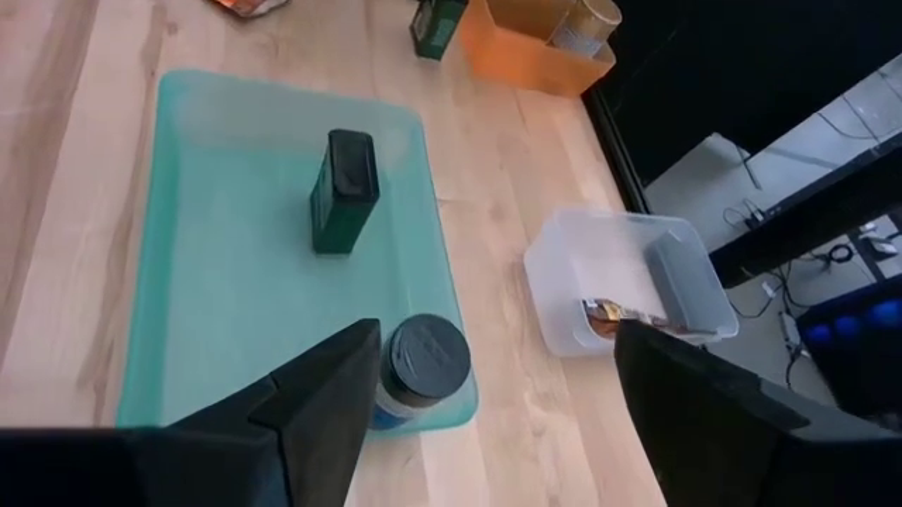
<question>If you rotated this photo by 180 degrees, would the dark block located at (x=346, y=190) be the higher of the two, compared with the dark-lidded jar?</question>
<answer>no</answer>
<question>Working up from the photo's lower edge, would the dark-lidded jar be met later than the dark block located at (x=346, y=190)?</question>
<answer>no</answer>
